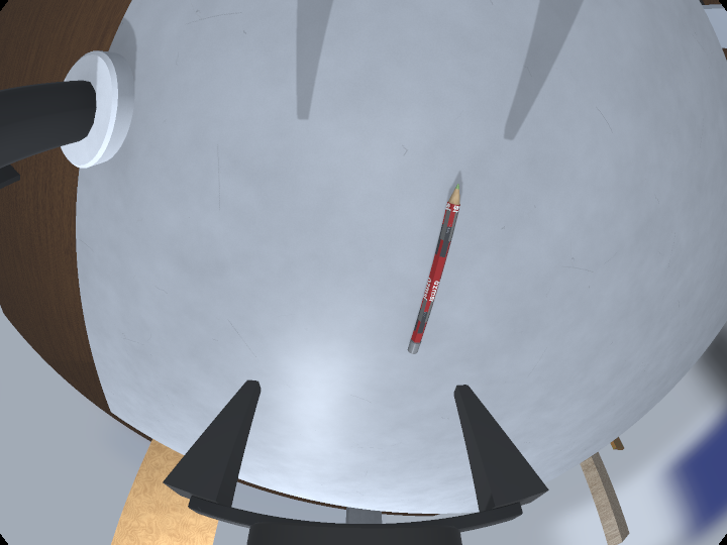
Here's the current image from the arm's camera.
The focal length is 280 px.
> On the wrist camera, does the arm need to shift up or down to be pointed dead at the pencil? Tell me briefly.
Direction: up.
> need to line the fingers up with the point at (205, 294), which way, left or right? Tell me briefly.
My answer: left.
> Left/right offset of the pencil with respect to the end effector? Answer in a sentence.
My estimate is 4.9 cm to the right.
